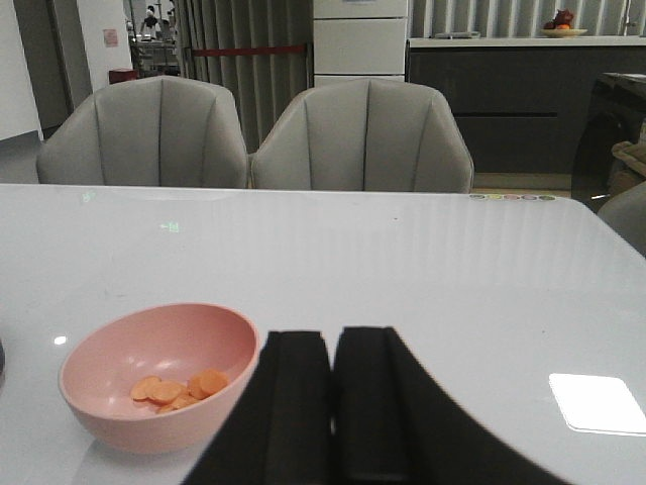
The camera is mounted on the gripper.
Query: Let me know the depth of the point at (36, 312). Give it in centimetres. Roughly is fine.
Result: approximately 52 cm
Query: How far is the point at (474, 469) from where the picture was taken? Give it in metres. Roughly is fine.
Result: approximately 0.07 m
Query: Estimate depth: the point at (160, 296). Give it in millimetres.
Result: approximately 550 mm
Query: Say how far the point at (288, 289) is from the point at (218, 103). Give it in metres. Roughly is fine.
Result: approximately 0.75 m
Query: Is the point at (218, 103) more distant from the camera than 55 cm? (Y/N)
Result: Y
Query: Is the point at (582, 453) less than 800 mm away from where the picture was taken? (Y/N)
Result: Y
